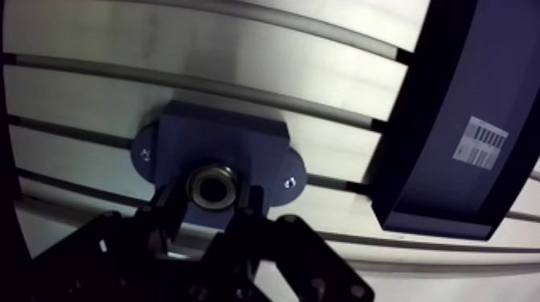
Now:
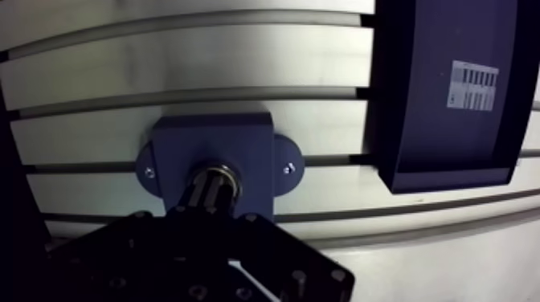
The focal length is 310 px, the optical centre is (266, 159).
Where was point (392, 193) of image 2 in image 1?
[383, 228]
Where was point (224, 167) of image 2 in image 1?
[227, 169]
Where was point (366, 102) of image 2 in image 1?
[379, 135]
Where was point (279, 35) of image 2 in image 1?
[313, 47]
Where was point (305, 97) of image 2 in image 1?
[323, 116]
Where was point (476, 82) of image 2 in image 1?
[486, 140]
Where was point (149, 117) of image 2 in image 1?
[157, 97]
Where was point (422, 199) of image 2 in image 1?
[403, 236]
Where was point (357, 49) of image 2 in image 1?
[386, 81]
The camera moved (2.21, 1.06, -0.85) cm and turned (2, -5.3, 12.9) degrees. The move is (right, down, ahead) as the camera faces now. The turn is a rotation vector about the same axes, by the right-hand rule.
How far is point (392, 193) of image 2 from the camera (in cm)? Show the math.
Match in image 1: (383, 228)
Lens distortion: too large to triangulate
Depth by eye ≈ 19.8 cm
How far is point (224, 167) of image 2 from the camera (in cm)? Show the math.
Match in image 1: (227, 169)
Lens distortion: small
With the camera's turn undone = (227, 169) rotated by (-2, 5.3, -12.9) degrees = (260, 185)
Disparity in x = 260 − 224 = 36 px
Pixels from centre = 260 − 266 = -6 px
Depth = (focal length × move right − pixels from centre × move ahead) ÷ disparity = (310 × 2.21 − (-6) × (-0.85)) ÷ 36 = (685.1 − 5.1) ÷ 36 = 680 ÷ 36 = 18.9 cm
